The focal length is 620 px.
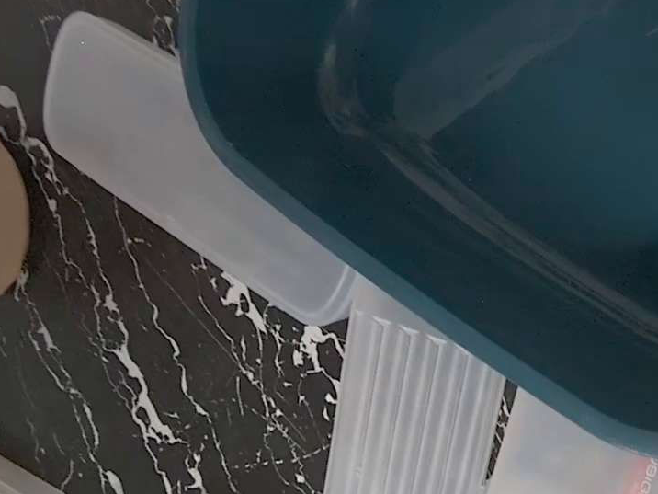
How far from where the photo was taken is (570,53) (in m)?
0.232

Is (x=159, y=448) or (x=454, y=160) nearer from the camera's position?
(x=454, y=160)

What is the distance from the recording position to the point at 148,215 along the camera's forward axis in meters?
0.358

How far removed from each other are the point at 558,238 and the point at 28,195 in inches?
13.35

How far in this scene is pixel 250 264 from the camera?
320 mm

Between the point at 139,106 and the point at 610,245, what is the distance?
0.808ft

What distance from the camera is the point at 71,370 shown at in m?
0.435

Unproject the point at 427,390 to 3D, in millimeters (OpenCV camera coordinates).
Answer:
(46, 61, 274)

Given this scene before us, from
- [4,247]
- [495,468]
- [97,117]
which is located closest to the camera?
[495,468]

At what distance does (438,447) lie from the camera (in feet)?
0.887

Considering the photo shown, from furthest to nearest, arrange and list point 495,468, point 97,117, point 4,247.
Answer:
point 4,247 > point 97,117 > point 495,468

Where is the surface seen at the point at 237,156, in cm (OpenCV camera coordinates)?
(-2.8, -2.8, 23.5)

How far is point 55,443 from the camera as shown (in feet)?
1.475

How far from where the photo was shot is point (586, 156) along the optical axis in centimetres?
22.9

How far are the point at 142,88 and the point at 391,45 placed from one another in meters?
0.139

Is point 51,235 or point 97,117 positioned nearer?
point 97,117

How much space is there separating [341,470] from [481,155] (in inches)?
6.24

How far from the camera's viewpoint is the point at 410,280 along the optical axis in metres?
0.199

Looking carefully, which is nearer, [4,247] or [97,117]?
[97,117]

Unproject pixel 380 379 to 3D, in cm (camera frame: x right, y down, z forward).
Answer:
(2.6, 5.8, 29.0)

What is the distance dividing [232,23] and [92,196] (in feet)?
0.636

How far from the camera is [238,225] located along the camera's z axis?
1.053 feet

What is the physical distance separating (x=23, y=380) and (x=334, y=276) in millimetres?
266
